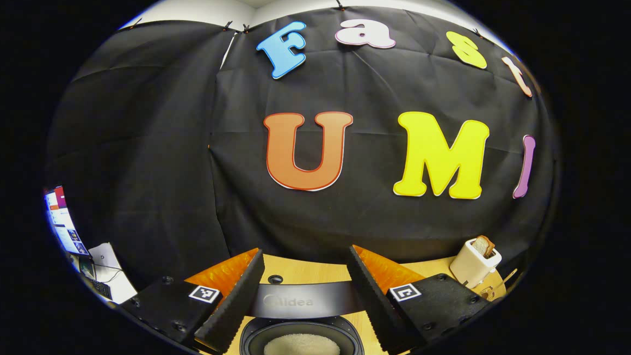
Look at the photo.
[INFO] pixel 331,53 camera depth (centimeters): 45.1
[INFO] est. distance pixel 393,223 to the wooden table @ 310,272 (centimeters): 35.9
[INFO] nearer item, pixel 393,223 vs pixel 244,158: pixel 393,223
[INFO] pixel 331,53 distance from pixel 392,63 (centimeters): 21.3
